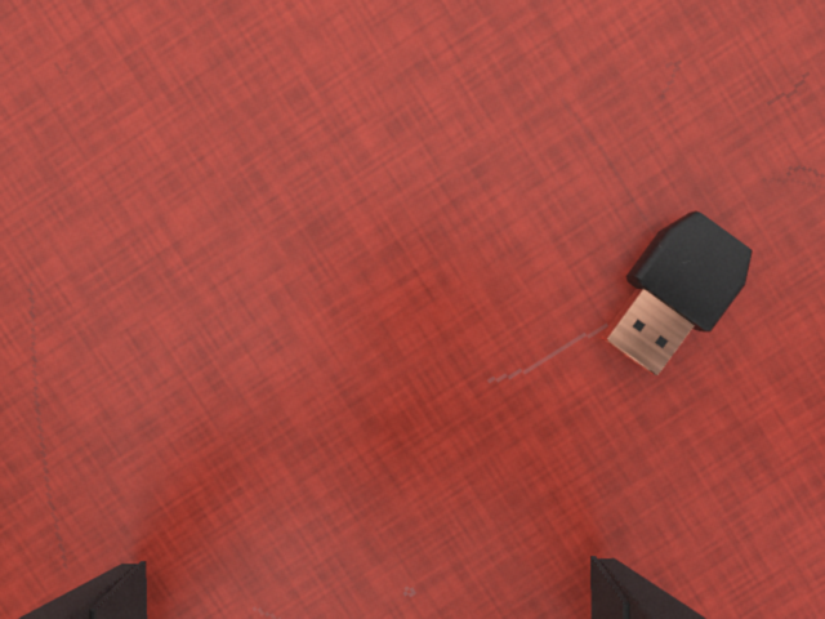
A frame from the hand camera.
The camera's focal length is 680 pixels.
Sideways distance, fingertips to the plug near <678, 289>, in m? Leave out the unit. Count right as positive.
+0.058
